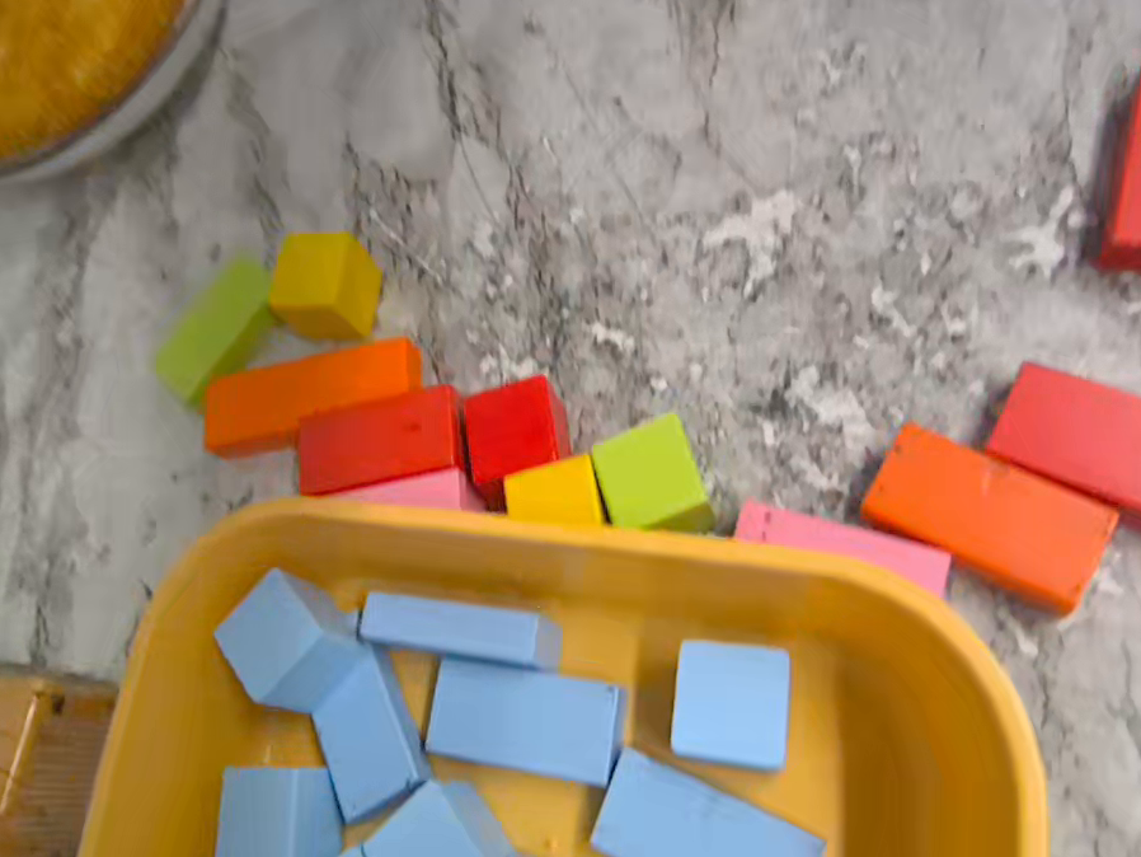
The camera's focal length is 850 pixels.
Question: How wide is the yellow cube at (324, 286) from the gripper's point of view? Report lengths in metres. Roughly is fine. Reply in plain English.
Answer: The span of the yellow cube at (324, 286) from edge to edge is 0.04 m.

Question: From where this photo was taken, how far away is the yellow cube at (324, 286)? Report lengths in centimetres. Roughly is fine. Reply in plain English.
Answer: The yellow cube at (324, 286) appears at a camera distance of 31 cm.

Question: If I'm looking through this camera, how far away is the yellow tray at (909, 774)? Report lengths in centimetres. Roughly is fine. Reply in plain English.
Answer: The yellow tray at (909, 774) lies at roughly 23 cm from the camera.

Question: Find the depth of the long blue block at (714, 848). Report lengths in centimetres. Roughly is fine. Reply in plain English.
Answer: The range from the camera to the long blue block at (714, 848) is 23 cm.

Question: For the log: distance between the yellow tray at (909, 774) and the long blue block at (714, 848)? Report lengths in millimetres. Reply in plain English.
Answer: The yellow tray at (909, 774) and the long blue block at (714, 848) are 56 mm apart.

